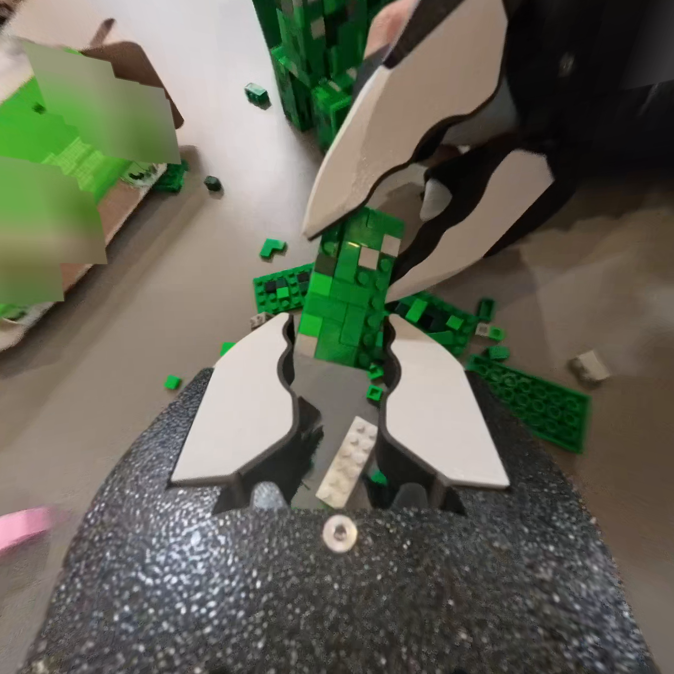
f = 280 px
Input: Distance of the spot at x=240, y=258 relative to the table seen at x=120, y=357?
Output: approximately 11.0 centimeters
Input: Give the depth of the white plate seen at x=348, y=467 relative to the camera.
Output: approximately 15.8 centimeters
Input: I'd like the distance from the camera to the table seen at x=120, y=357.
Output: approximately 19.8 centimeters
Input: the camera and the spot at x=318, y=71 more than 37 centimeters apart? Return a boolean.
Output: false
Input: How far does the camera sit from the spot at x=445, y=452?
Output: approximately 6.8 centimeters
